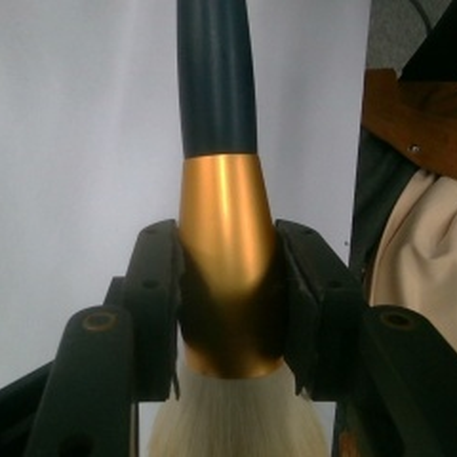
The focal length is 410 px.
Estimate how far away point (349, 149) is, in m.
0.23
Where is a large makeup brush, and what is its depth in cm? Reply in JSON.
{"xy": [238, 414], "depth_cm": 7.6}
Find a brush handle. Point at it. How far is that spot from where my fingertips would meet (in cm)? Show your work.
Where the fingertips would meet: pixel (222, 256), depth: about 11.4 cm
Brush handle: pixel (216, 69), depth: about 7.4 cm
Forward = object depth - fingertip depth = 7.4 - 11.4 = -4.0 cm
Right of the fingertips: about -0.4 cm
Down from the fingertips: about -3.6 cm
Total distance = sqrt(forward^2 + right^2 + down^2) = sqrt((-4.0)^2 + (-0.4)^2 + (-3.6)^2) = 5.4 cm
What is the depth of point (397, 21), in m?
1.14
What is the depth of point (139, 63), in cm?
21.6
